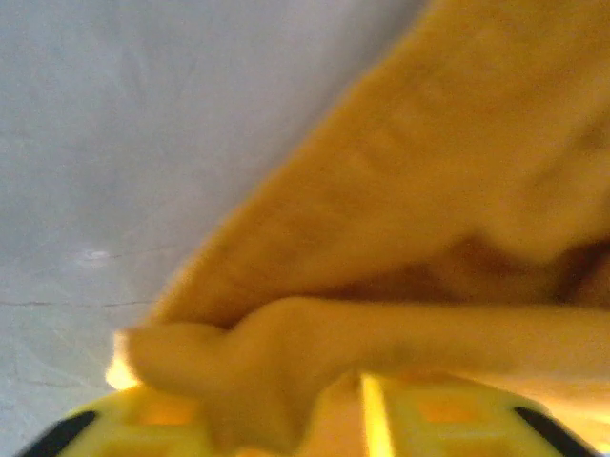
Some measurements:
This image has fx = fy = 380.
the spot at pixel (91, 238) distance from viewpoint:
7 cm.
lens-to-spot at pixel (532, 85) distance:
8 cm.
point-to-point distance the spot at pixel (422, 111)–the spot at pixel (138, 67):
5 cm.
